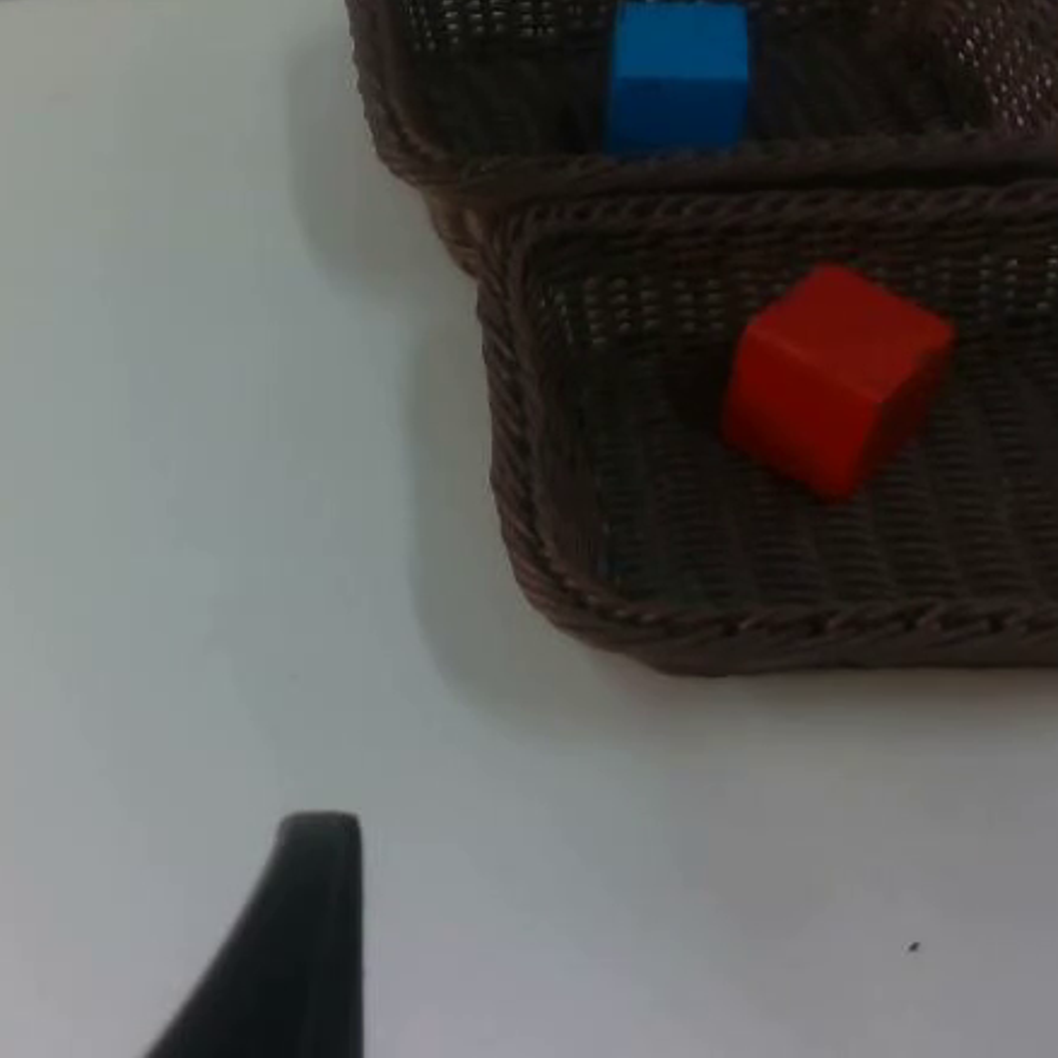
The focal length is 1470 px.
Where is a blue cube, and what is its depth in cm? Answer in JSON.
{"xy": [678, 51], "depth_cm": 56.8}
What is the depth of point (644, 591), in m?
0.471
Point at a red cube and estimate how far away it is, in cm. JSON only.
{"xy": [839, 365], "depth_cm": 46.3}
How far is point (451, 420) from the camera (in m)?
0.541
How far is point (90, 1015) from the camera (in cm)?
40.1
